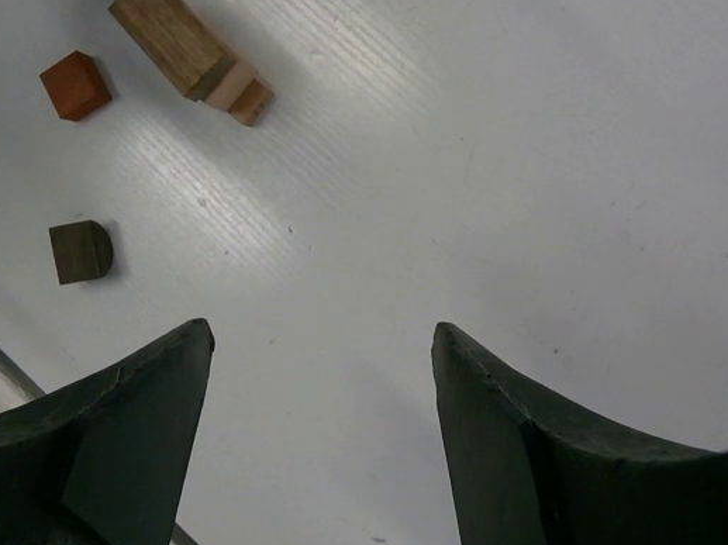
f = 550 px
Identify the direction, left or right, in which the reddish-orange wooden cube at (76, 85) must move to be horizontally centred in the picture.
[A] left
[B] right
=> [B] right
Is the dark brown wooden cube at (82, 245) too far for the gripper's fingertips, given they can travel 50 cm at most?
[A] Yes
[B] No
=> [B] No
